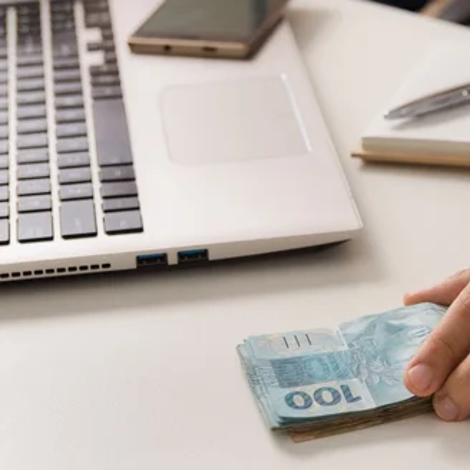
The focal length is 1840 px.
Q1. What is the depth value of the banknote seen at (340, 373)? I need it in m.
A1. 0.723 m

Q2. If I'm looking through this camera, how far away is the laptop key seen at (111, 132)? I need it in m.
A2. 0.852 m

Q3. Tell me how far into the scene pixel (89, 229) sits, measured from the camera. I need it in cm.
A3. 76.9 cm

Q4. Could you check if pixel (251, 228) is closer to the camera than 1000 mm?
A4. yes

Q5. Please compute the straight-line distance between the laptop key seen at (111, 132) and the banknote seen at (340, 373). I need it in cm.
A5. 20.0 cm

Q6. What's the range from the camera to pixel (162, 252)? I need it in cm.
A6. 77.0 cm

